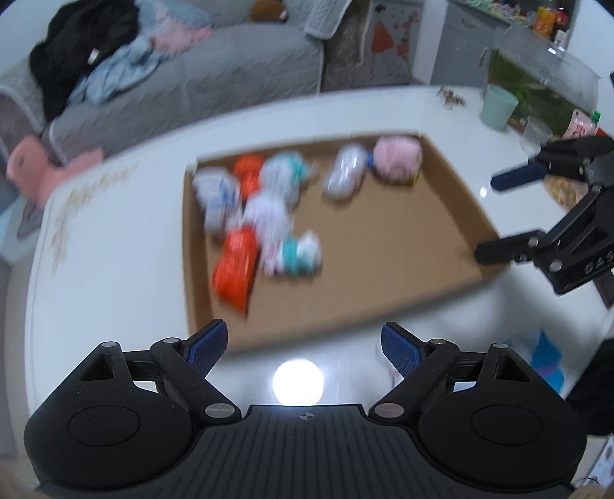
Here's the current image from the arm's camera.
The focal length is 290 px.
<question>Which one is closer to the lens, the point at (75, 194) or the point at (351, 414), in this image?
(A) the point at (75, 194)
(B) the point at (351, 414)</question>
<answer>B</answer>
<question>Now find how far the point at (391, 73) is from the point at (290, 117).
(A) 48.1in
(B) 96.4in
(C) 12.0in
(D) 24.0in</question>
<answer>A</answer>
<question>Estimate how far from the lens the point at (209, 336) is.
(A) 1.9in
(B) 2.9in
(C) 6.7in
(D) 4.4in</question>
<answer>D</answer>
